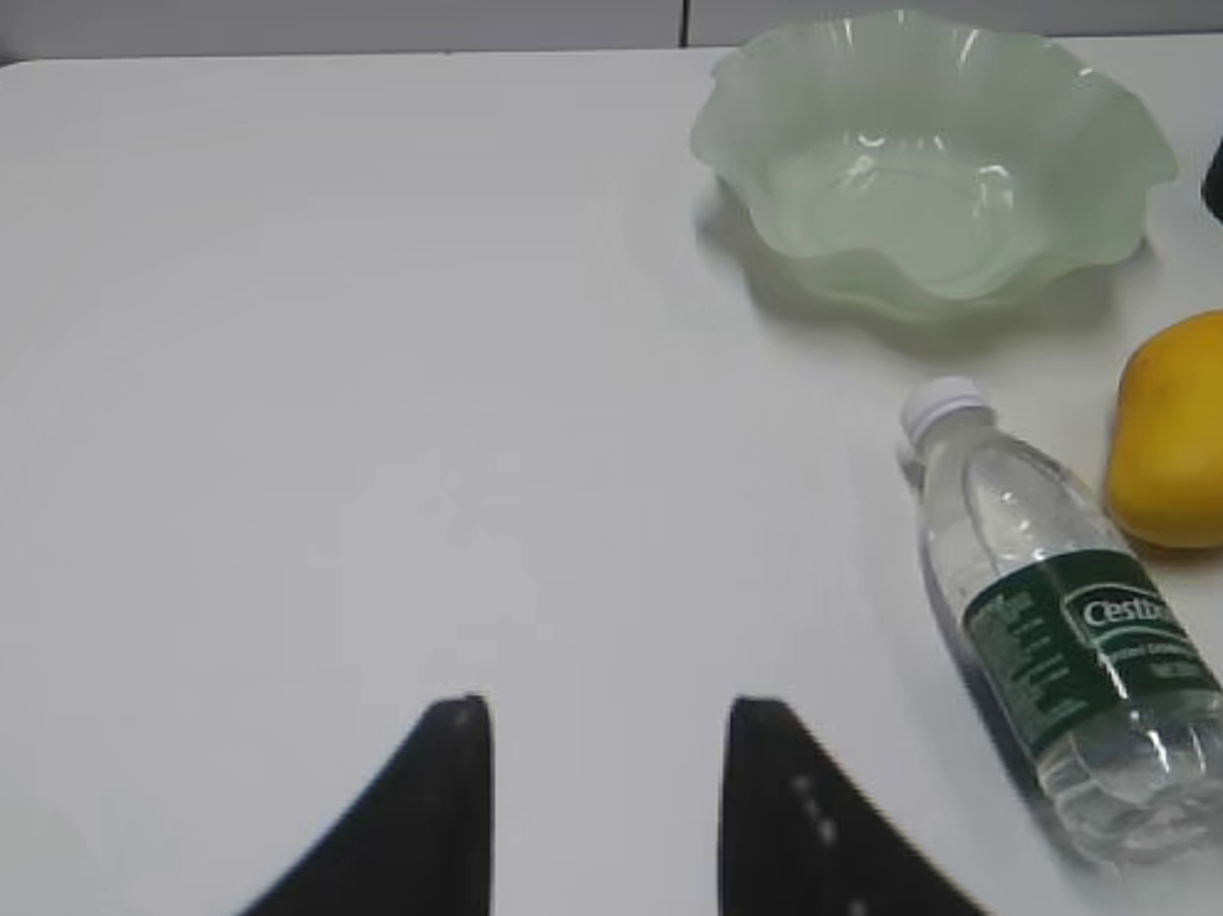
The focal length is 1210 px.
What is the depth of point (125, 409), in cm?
49.8
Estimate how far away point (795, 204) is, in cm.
59.9
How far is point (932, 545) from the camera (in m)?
0.430
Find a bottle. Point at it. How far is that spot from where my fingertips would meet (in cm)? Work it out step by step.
Where the fingertips would meet: pixel (600, 781), depth ≈ 12.0 cm
Bottle: pixel (1135, 738), depth ≈ 34.6 cm
Forward = object depth − fingertip depth = 34.6 − 12.0 = 22.6 cm
Right of the fingertips ≈ 15.5 cm
Down from the fingertips ≈ 4.7 cm
Distance = √(forward² + right² + down²) = √(22.6² + 15.5² + 4.7²) = 27.8 cm
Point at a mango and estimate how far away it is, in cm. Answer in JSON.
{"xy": [1211, 394], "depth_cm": 43.8}
